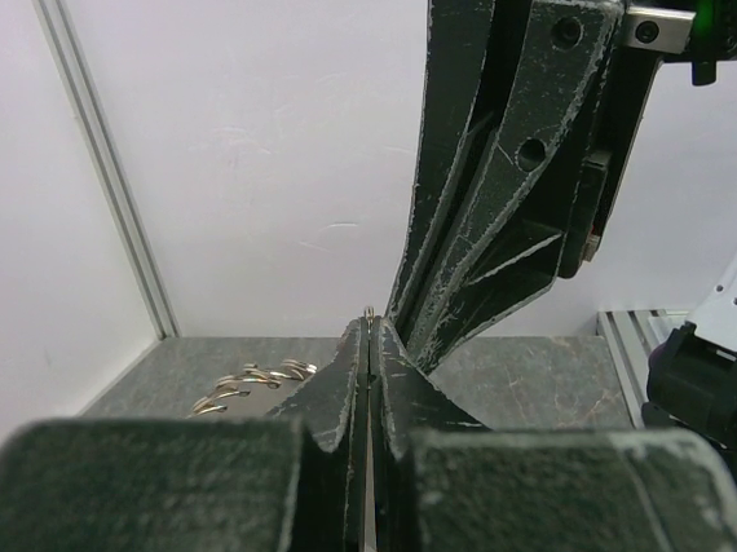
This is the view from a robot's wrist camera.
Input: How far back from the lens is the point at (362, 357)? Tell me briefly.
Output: 116 mm.
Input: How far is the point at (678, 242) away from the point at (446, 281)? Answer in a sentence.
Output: It's about 649 mm.
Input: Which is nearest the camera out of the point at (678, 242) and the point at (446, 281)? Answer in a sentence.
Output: The closer one is the point at (446, 281).
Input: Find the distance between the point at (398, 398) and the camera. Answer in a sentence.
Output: Its depth is about 90 mm.
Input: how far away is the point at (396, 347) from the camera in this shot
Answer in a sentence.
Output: I'd say 124 mm.
